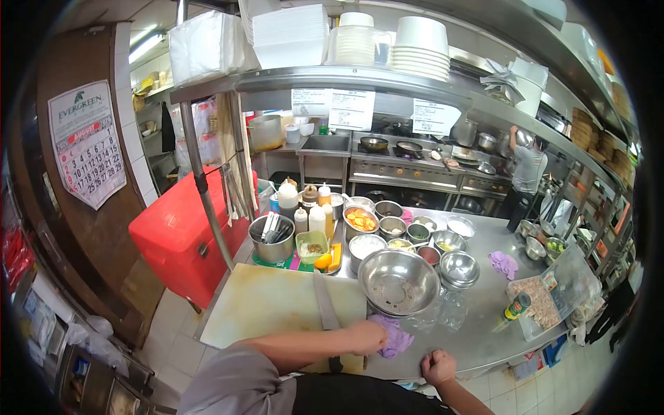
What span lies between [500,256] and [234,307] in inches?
45.64

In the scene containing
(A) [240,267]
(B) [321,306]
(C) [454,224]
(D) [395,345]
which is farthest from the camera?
(C) [454,224]

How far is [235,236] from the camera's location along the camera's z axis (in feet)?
3.127

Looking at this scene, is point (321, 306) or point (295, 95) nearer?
point (295, 95)

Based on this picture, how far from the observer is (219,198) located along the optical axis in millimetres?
928

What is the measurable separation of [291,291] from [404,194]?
2.052 m

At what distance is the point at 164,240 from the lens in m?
0.670

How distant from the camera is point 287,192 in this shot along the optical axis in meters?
0.803

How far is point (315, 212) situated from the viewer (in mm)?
805

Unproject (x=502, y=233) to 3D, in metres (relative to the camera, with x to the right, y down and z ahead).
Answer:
(1.044, 0.122, 0.922)

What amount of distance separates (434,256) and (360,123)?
2.113 feet

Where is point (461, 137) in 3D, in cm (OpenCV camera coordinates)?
(153.7, -85.0, 193.3)

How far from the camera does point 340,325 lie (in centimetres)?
56.2

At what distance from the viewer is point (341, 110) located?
1.167ft

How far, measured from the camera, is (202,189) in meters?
0.532

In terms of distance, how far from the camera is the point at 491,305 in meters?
0.585

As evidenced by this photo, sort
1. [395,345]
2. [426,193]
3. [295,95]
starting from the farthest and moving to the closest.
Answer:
[426,193], [395,345], [295,95]

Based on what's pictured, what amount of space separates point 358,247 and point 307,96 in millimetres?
582

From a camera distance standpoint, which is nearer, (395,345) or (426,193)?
(395,345)

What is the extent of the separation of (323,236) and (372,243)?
19.3 centimetres

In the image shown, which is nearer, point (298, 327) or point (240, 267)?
point (298, 327)

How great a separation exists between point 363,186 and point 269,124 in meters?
1.135

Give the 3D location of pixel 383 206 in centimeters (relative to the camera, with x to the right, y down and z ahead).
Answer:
(28.2, -3.0, 99.9)
